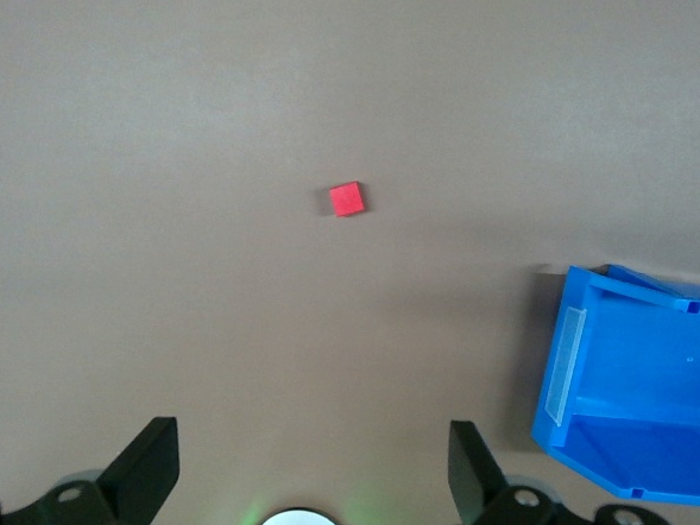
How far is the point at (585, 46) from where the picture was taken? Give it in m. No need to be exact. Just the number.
0.55

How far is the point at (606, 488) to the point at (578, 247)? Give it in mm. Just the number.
288

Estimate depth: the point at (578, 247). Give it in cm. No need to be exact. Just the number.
59

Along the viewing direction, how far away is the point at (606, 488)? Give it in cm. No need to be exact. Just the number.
53

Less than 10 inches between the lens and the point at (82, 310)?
No

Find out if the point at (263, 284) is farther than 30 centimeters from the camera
Yes

